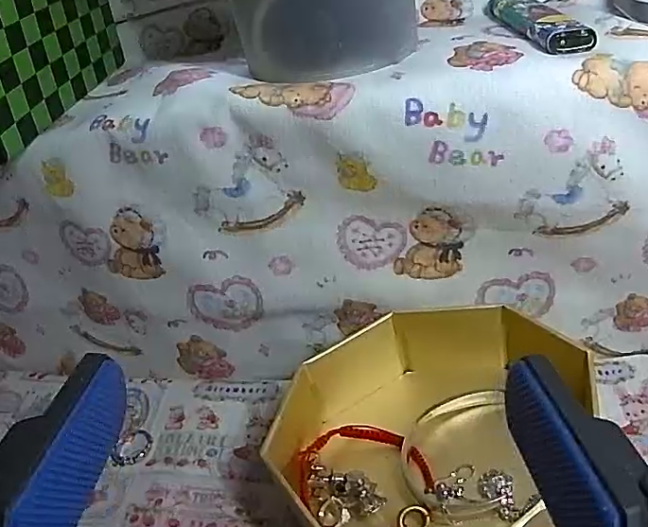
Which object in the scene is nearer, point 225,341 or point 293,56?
point 293,56

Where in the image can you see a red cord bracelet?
(363,444)

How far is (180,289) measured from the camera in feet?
0.87

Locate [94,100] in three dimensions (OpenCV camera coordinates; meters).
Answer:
(-0.113, -0.078, 0.262)

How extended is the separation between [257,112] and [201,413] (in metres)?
0.15

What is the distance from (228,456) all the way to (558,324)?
165 mm

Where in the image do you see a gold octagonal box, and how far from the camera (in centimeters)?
(418, 465), 22.7 centimeters

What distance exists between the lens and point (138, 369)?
1.016 ft

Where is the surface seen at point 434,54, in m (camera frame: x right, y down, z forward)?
(0.046, -0.085, 0.225)

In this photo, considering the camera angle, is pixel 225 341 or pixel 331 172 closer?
pixel 331 172

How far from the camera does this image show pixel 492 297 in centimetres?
25.4

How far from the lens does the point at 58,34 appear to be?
24.8 centimetres

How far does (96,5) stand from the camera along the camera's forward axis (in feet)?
0.93

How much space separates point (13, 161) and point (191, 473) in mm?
164

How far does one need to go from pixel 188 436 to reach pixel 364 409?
0.09 meters

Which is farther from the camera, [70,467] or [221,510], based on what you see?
[221,510]

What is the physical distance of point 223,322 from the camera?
0.28m

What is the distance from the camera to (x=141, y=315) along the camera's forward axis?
0.28 metres

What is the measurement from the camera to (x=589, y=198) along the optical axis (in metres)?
0.21
